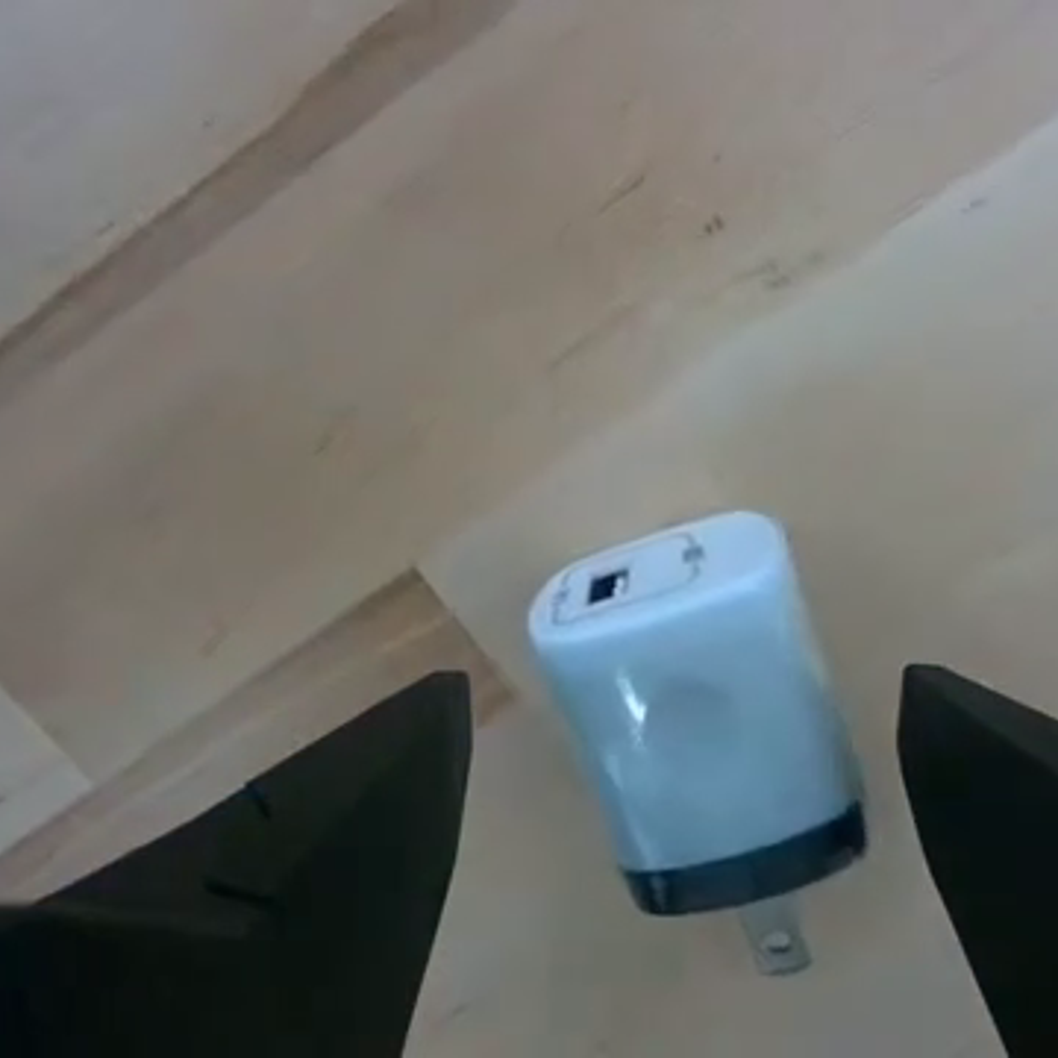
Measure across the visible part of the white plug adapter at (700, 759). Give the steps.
Physical size ≈ 2.6 cm
Edge pixels: (600, 793), (840, 713)
Size in pixels = √((840 - 600)² + (793 - 713)²) = 253 px
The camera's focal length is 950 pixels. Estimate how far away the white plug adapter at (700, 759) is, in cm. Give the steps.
Depth = focal length · physical size / size in pixels = 950 · 2.6 / 253 = 9.8 cm
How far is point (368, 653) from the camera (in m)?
0.12
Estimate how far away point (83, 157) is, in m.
0.10
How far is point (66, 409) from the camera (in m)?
0.11
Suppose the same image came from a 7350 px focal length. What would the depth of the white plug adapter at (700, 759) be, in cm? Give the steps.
Depth = focal length · physical size / size in pixels = 7350 · 2.6 / 253 = 75.5 cm
